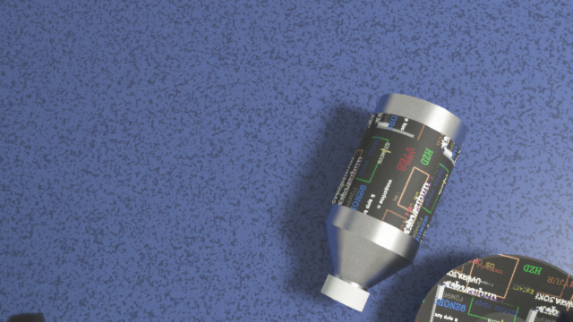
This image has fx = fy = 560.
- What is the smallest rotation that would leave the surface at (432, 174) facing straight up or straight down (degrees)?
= 43
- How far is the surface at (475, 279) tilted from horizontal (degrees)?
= 41
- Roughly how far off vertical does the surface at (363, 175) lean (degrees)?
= 56
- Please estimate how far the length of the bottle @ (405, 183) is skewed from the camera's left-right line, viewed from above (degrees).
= 65
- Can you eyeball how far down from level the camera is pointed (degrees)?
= 74
